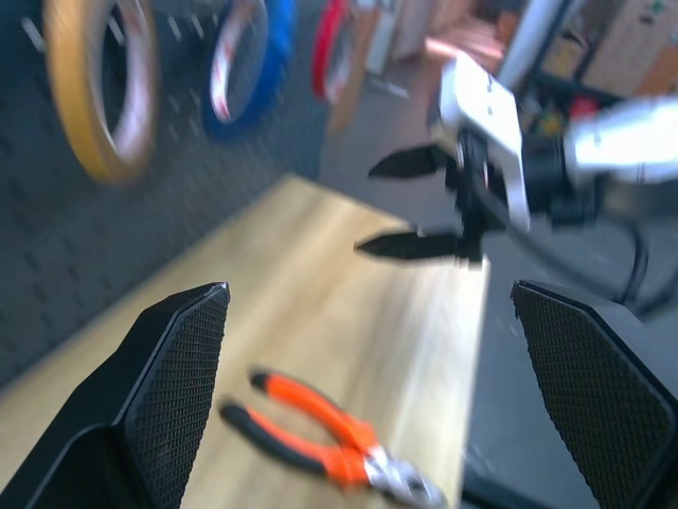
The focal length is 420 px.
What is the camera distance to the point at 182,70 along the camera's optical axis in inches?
11.10

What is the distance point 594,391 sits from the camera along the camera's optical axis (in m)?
0.072

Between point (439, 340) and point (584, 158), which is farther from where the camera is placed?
point (439, 340)

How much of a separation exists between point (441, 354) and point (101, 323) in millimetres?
283

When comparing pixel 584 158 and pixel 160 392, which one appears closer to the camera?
pixel 160 392

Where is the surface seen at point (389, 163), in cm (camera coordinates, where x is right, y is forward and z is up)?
(4.2, 35.1, 7.8)

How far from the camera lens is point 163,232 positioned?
34.9cm

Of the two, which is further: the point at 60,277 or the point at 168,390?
the point at 60,277

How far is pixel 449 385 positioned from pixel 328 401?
0.378ft

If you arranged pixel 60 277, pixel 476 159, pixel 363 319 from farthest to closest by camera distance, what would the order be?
pixel 363 319
pixel 60 277
pixel 476 159

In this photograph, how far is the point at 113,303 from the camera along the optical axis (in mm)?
326

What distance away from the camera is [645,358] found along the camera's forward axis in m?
0.064

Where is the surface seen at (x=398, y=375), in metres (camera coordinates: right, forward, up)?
(0.050, 0.349, -0.100)

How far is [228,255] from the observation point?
41.5 centimetres

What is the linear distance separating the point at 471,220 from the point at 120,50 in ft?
0.721

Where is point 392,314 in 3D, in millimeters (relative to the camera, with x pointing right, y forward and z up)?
(52, 408, -56)

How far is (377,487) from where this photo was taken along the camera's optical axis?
0.263m

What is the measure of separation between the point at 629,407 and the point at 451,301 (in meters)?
0.392

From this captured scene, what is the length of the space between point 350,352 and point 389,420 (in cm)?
6.6

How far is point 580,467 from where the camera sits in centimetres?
7.5

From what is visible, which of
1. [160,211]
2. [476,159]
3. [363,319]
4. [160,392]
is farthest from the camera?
[363,319]

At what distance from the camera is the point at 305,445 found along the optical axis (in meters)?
0.271

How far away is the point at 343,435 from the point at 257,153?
0.301 m
